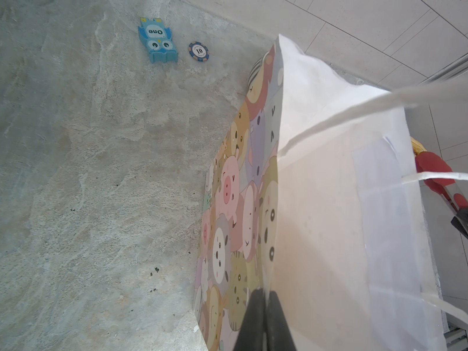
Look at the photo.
Before I do anything, I need to know how wide the blue owl box at (156, 35) is. Answer in m. A rough figure will do. Number only.
Answer: 0.05
